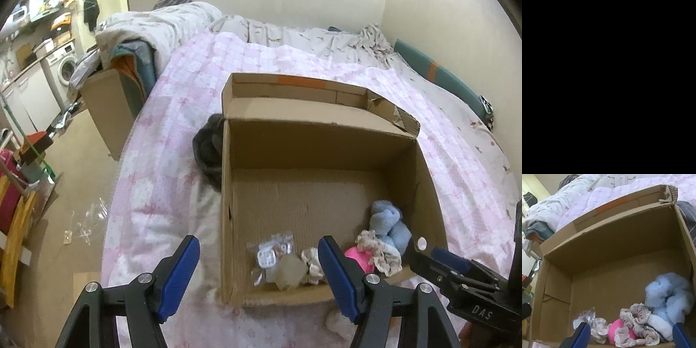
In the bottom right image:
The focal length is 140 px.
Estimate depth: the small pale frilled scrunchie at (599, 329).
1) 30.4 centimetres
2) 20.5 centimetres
2
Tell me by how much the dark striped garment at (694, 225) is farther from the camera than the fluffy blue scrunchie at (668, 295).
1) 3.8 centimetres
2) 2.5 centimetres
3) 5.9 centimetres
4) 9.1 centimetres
1
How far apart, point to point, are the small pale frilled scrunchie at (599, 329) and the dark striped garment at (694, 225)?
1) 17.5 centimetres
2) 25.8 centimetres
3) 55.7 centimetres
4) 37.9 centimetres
2
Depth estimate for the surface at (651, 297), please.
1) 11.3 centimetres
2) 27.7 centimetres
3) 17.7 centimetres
3
